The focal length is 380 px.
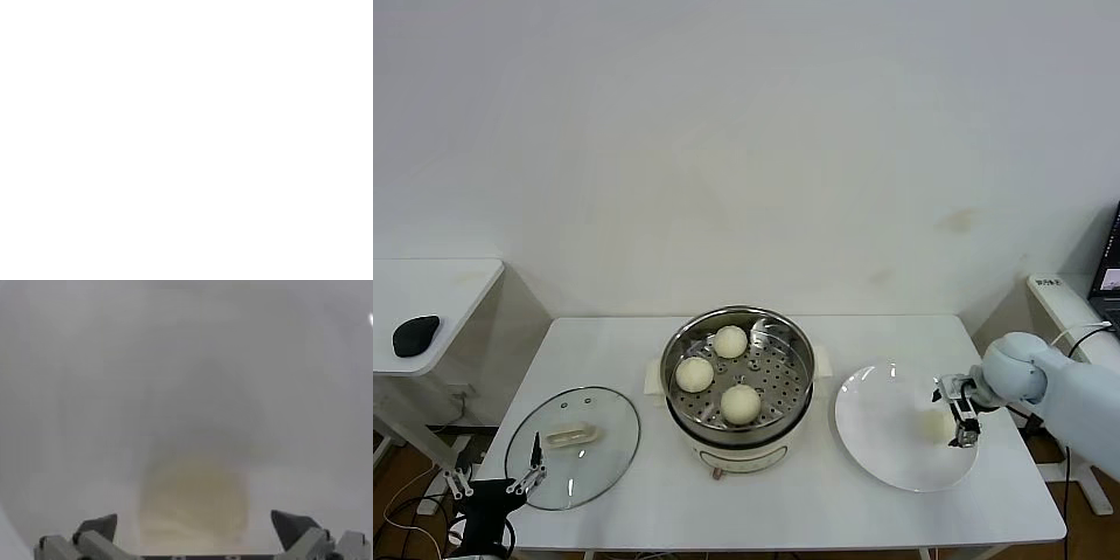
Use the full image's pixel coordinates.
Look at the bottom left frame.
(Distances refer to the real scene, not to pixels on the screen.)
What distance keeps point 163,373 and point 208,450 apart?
65 millimetres

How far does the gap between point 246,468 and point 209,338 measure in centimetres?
10.1

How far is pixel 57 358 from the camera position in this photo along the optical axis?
24.6 cm

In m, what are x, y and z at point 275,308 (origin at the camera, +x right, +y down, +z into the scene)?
(0.066, -0.083, 0.284)

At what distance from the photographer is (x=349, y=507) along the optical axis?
1.021ft

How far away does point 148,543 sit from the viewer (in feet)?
0.904

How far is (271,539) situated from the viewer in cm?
29.9

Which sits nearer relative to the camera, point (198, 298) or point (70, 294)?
point (70, 294)

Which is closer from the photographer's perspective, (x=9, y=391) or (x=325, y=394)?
(x=9, y=391)

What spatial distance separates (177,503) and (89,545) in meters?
0.119

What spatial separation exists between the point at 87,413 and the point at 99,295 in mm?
78

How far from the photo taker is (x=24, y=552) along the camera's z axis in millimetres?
257

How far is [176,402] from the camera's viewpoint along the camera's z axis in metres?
0.274

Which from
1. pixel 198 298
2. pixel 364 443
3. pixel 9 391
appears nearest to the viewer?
pixel 9 391

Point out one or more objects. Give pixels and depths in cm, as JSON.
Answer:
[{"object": "white plate", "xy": [63, 365], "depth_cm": 24.8}]

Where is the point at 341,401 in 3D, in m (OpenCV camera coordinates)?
(0.122, -0.015, 0.303)

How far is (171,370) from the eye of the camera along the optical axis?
0.271m

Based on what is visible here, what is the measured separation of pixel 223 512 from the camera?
0.288 meters
